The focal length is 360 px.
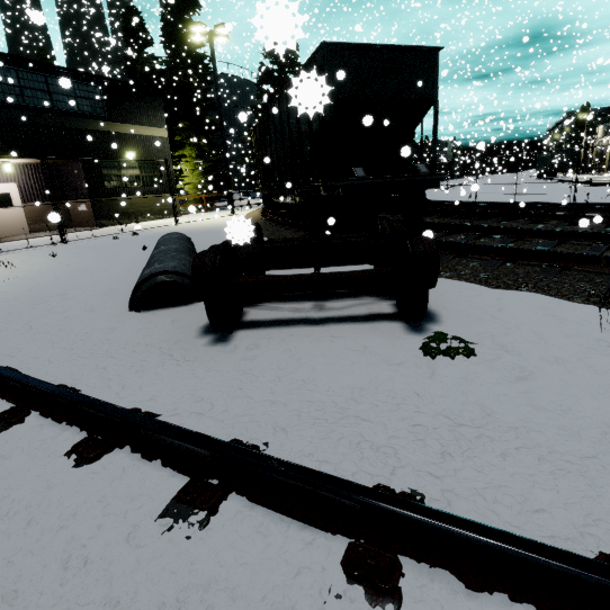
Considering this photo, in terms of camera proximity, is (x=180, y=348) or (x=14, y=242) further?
(x=14, y=242)

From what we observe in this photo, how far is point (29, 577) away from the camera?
1515 mm

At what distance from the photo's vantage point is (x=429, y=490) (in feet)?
5.60

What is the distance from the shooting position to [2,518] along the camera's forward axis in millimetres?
1810

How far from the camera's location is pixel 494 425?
7.40ft

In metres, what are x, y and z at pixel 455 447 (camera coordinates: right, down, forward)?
(0.84, 0.79, 2.02)

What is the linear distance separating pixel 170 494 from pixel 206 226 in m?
15.6

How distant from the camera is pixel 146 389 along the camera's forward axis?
2822mm

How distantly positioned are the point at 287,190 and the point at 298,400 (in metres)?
11.9

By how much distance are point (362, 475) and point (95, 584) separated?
1160 millimetres

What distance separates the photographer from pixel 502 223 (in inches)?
390

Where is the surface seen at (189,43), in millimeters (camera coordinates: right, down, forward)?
(-9888, -22483, 30022)

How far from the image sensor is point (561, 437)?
209cm

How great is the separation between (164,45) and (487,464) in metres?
38.8

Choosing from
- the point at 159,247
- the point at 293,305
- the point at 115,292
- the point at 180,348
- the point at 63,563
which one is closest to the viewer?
the point at 63,563

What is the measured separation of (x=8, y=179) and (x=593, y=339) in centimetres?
2317

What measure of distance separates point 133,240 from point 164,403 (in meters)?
12.3

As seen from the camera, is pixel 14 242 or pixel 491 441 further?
pixel 14 242

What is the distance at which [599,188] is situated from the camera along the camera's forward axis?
25.0 meters

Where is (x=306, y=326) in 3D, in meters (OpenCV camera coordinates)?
(0.02, 0.24, 4.05)

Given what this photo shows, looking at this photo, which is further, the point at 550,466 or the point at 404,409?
the point at 404,409

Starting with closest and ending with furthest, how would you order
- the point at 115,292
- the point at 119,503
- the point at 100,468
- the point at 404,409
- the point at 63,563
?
1. the point at 63,563
2. the point at 119,503
3. the point at 100,468
4. the point at 404,409
5. the point at 115,292

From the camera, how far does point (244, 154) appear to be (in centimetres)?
3797
